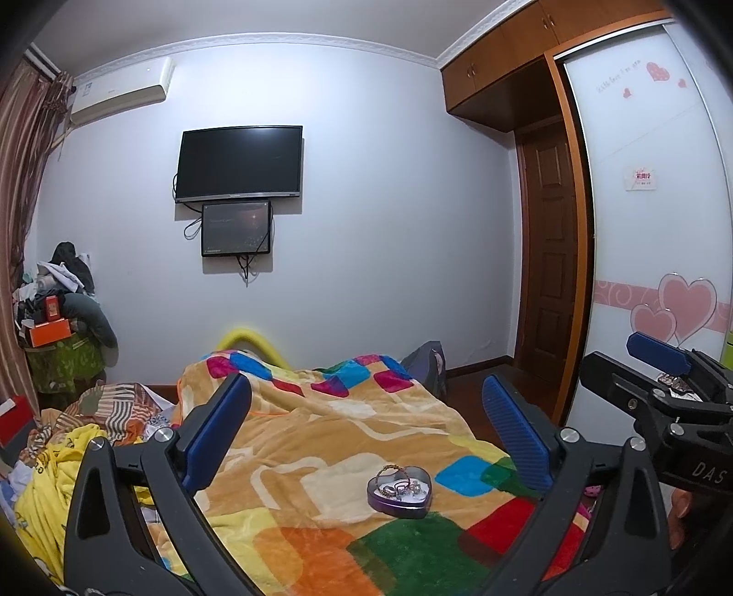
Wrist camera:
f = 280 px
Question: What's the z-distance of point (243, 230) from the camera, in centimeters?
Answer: 138.8 centimeters

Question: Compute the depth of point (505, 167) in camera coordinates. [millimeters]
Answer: 2017 millimeters

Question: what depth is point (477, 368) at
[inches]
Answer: 84.5 inches

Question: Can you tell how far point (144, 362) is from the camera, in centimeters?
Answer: 131.2 centimeters

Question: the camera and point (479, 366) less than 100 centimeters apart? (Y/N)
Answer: N

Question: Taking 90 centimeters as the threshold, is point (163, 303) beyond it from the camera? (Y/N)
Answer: Y

